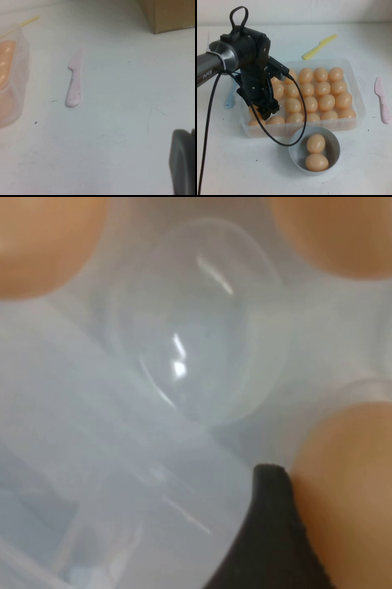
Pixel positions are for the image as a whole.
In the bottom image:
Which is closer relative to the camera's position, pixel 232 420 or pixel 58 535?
pixel 232 420

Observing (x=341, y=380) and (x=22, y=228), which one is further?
(x=341, y=380)

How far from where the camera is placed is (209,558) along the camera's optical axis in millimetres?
169

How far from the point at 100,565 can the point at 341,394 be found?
0.103 meters

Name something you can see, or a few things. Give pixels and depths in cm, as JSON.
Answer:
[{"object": "egg", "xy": [384, 491], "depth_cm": 9.9}]

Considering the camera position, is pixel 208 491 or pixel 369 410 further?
pixel 208 491

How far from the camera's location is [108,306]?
0.422 feet

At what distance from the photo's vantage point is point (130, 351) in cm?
13.3

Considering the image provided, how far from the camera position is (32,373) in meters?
0.143

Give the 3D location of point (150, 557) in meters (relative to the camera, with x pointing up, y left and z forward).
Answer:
(-0.057, 0.015, 0.171)

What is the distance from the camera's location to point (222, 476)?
15.0 centimetres

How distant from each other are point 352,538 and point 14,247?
0.084 metres

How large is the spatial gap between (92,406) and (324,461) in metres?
0.069

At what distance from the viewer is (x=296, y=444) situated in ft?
0.447

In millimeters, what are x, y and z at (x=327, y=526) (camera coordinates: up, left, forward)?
(-27, -27, 101)

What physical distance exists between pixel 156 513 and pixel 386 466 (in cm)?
8.3

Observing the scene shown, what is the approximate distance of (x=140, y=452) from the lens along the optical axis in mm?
149

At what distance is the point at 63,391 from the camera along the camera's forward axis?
14.4 cm
